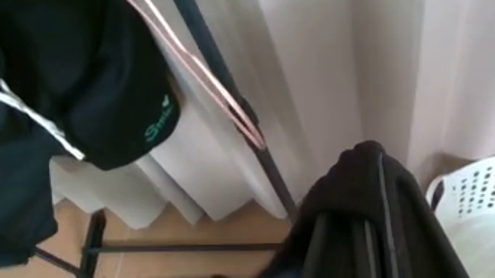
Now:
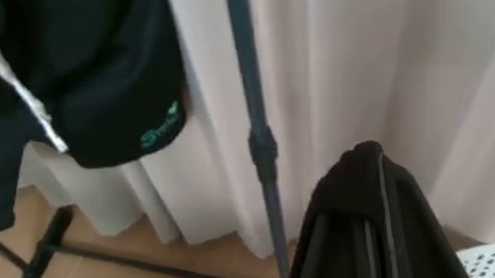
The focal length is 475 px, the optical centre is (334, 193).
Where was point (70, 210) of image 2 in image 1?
[102, 213]
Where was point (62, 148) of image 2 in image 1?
[80, 156]
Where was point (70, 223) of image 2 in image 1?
[105, 225]
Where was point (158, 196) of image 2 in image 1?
[175, 182]
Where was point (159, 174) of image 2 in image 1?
[171, 162]
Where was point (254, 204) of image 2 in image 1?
[257, 171]
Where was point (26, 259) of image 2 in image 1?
[76, 264]
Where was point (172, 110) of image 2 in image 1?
[166, 103]
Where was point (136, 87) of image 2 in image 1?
[127, 90]
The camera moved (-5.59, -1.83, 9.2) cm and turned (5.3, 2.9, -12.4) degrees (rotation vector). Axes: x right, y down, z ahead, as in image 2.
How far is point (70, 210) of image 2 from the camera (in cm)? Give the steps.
In image 1: (102, 213)
Lens distortion: small
Without the rotation = (102, 213) rotated by (-5.3, -2.9, 12.4) degrees = (67, 203)
Shift in y = 203 - 210 = -7 px, too small to triangulate
Depth ≈ 145.3 cm
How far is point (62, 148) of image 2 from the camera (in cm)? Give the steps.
In image 1: (80, 156)
Lens distortion: small
Without the rotation = (80, 156) rotated by (-5.3, -2.9, 12.4) degrees = (60, 142)
Shift in y = 142 - 148 = -6 px, too small to triangulate
Depth ≈ 64.7 cm
